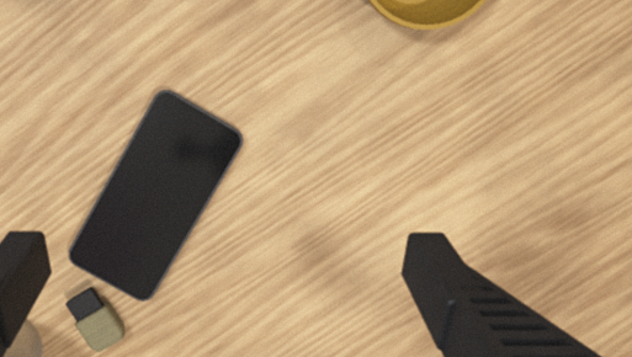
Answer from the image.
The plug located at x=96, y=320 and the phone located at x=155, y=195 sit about 10.5 cm from each other.
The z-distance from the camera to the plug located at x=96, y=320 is 34.7 cm.
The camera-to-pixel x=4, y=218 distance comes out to 33.8 cm.
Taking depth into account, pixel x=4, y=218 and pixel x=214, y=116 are 17.7 cm apart.
